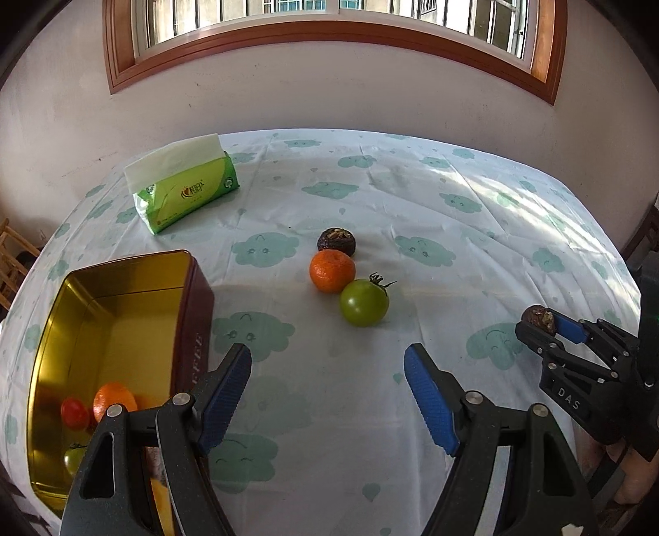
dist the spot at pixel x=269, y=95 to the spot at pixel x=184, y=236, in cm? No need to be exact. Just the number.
58

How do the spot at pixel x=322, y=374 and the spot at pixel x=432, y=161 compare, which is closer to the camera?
spot at pixel x=322, y=374

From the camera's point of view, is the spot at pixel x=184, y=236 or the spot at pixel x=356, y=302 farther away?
spot at pixel x=184, y=236

